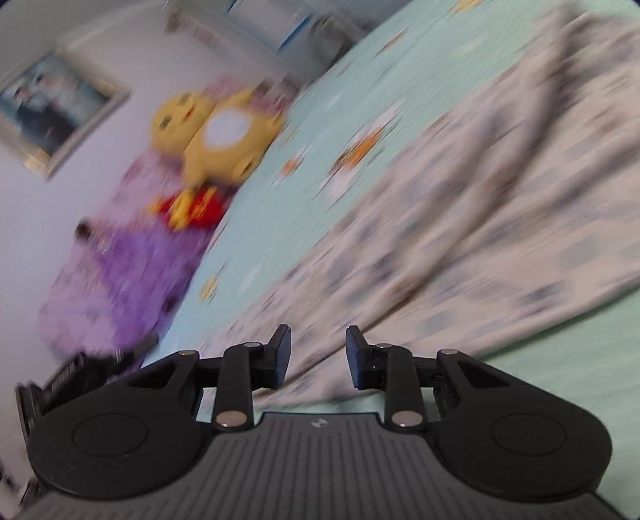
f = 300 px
1. Between the white belly at column 218, row 136 and the spot at column 508, row 73, what's closest to the camera?
The nearer one is the spot at column 508, row 73.
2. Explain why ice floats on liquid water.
Ice is less dense than liquid water because its molecules spread into an open crystal structure when it freezes.
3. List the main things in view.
Black gripper, green sheet, beige patterned blanket, yellow plush toy, red and yellow toy, purple fabric, framed picture
4. Checking: how far is the small red plush toy at column 192, row 206 from my camera right now in metres?
Estimated at 1.095 meters.
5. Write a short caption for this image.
A tilted gripper's view of a bed with a crumpled blanket and plush toys.
6. depth from camera for the purple ruffled cushion at column 132, row 272
(Unit: metres)
Depth: 0.944 meters.
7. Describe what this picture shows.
A black gripper is held over a bed with a pale green patterned sheet and a rumpled beige blanket, with a yellow plush toy, a small red and yellow toy and purple fabric near the wall.
